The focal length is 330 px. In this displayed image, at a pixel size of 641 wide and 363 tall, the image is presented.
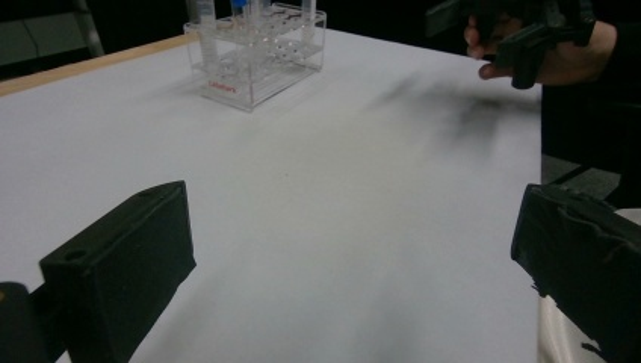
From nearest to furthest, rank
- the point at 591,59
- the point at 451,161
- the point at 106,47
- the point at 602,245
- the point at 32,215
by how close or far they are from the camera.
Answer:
1. the point at 602,245
2. the point at 32,215
3. the point at 451,161
4. the point at 591,59
5. the point at 106,47

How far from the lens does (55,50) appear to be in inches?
57.99

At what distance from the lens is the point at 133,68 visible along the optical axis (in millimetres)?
418

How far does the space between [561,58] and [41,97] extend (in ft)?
1.81

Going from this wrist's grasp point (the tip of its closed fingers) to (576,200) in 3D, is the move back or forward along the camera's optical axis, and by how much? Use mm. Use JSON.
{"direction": "back", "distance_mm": 40}

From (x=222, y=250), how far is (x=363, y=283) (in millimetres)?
87

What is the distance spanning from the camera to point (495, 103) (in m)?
0.40

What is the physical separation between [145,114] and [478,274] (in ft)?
1.06

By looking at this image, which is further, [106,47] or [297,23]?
[106,47]

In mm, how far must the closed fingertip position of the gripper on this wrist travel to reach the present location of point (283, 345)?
89

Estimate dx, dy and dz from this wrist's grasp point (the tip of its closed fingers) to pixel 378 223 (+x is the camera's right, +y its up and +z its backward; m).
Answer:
(0.031, -0.021, -0.114)

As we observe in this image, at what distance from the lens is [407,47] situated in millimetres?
564

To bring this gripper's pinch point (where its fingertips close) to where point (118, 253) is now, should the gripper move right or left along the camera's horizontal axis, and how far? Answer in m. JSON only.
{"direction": "left", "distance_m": 0.047}

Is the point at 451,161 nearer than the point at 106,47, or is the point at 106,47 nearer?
the point at 451,161

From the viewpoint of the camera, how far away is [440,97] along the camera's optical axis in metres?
0.40

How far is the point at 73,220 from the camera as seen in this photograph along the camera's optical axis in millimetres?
211

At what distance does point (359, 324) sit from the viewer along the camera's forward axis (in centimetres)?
16.9

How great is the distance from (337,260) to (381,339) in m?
0.05

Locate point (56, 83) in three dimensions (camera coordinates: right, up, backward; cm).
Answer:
(-29.9, 11.1, -36.9)

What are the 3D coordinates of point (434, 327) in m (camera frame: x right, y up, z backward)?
(0.059, -0.076, -0.170)

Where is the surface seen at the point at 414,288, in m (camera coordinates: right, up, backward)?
(0.054, -0.061, -0.188)

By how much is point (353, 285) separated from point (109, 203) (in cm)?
17.4

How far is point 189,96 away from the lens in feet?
1.19

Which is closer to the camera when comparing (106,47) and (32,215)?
(32,215)

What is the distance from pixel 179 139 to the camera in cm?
29.3

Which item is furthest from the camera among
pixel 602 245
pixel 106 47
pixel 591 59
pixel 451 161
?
pixel 106 47

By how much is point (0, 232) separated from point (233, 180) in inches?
5.64
